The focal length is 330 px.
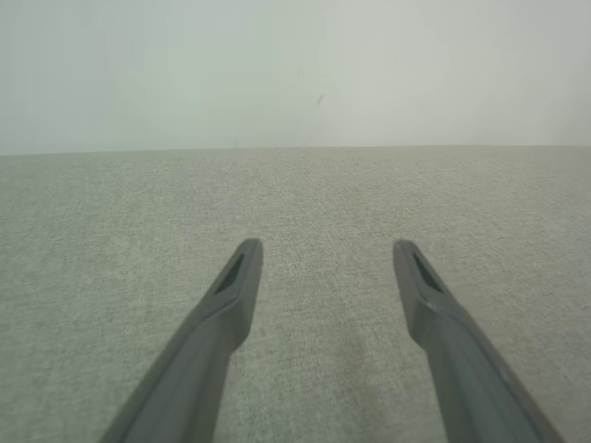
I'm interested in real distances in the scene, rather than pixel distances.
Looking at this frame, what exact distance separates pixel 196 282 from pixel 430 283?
0.359 feet

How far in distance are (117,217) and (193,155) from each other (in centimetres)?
11.8

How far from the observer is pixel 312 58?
46.1 centimetres

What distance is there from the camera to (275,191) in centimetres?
23.7

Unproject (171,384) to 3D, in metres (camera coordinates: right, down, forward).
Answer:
(-0.023, 0.030, 0.060)

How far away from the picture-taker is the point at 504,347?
13.8 cm

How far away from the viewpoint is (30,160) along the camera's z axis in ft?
0.865

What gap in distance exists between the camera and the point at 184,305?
14.3 centimetres

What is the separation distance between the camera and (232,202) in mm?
218

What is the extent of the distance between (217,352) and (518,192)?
29.6cm

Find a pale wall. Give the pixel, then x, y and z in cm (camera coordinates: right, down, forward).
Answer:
[289,64], at (-0.7, -21.5, 45.7)

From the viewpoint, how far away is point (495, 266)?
0.183 meters

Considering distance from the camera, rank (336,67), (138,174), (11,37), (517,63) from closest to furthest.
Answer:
(138,174) < (11,37) < (336,67) < (517,63)

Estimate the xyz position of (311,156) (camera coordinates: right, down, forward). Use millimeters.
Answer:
(16, -61, 312)

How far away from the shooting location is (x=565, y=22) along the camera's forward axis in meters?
0.523

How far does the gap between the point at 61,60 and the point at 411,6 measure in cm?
45.1

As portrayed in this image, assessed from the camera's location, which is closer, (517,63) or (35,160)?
(35,160)
